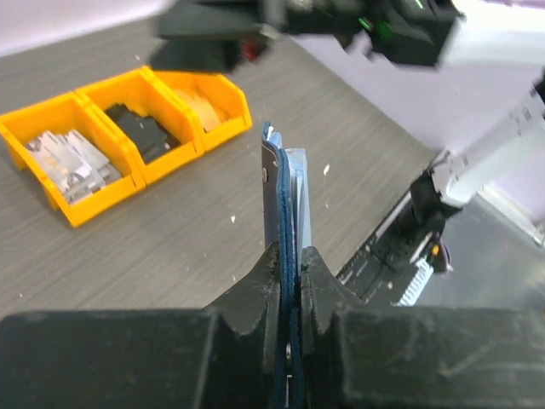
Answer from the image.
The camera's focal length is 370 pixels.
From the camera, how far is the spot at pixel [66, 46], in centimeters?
74.3 cm

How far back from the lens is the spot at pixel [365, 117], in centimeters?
87.9 cm

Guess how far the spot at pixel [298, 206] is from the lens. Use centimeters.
11.8 cm

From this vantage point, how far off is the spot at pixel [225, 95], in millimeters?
712 mm

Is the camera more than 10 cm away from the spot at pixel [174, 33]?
yes

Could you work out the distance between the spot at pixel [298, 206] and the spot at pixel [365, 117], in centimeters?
82.0 cm

